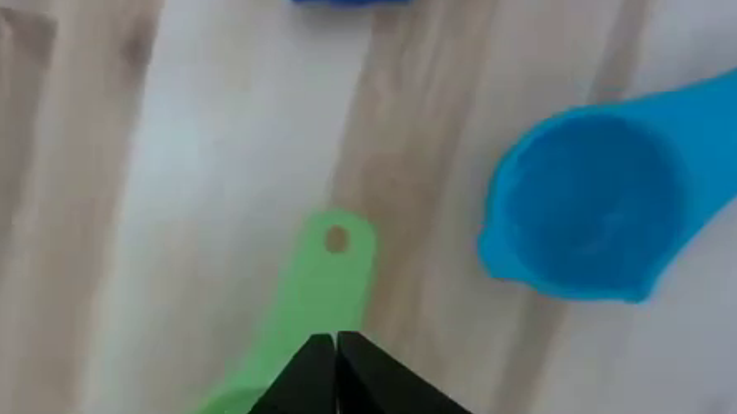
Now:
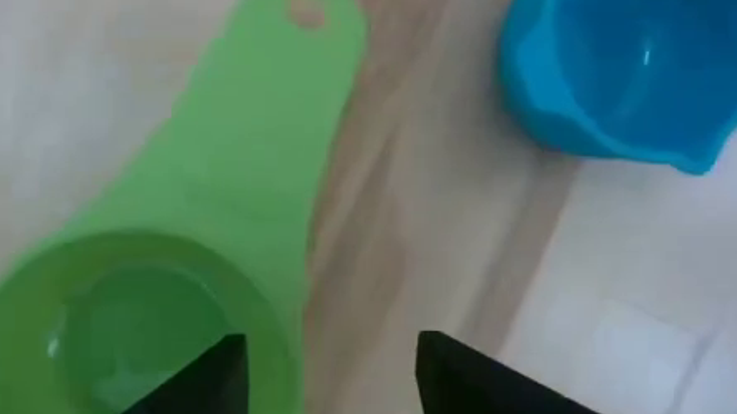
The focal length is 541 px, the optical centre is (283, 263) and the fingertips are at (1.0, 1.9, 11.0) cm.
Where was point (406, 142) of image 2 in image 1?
[430, 284]
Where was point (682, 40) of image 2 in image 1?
[624, 214]
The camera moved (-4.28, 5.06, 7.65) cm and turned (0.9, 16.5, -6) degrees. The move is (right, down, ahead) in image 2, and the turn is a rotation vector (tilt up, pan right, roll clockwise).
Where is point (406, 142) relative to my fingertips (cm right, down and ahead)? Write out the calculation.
In image 1: (430, 284)
Lens distortion: small
With the camera's turn undone = (430, 284) rotated by (-0.9, -16.5, 6) degrees = (268, 298)
Disparity in y = 298 - 142 = 156 px
Pixels from centre = 298 - 263 = 35 px
Depth = (focal length * move down - pixels from centre * move ahead) / disparity = (541 * 5.06 - 35 * 7.65) / 156 = (2737.46 - 267.75) / 156 = 2469.71 / 156 = 15.8 cm
Right of the camera = (x - centre x) * depth / focal length = (406 - 283) * 15.8 / 541 = 3.6 cm
Down from the camera = (y - centre y) * depth / focal length = (142 - 263) * 15.8 / 541 = -3.5 cm
From the fingertips = (right, down, depth) - fingertips = (3.6, -3.5, 15.8) - (1.0, 1.9, 11.0) = (2.6, -5.4, 4.8) cm
Between the fingers? no
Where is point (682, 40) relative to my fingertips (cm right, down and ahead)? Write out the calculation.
In image 1: (624, 214)
Lens distortion: small
With the camera's turn undone = (624, 214) rotated by (-0.9, -16.5, 6) degrees = (438, 252)
Disparity in x = 438 - 682 = -244 px
Pixels from centre = 438 - 283 = 155 px
Depth = (focal length * move right - pixels from centre * move ahead) / disparity = (541 * (-4.28) - 155 * 7.65) / (-244) = (-2315.48 - 1185.75) / (-244) = -3501.23 / (-244) = 14.3 cm
Right of the camera: about 10.7 cm
Down from the camera: about -6.0 cm
From the fingertips = (right, down, depth) - fingertips = (10.7, -6.0, 14.3) - (1.0, 1.9, 11.0) = (9.7, -7.9, 3.3) cm
Between the fingers? no
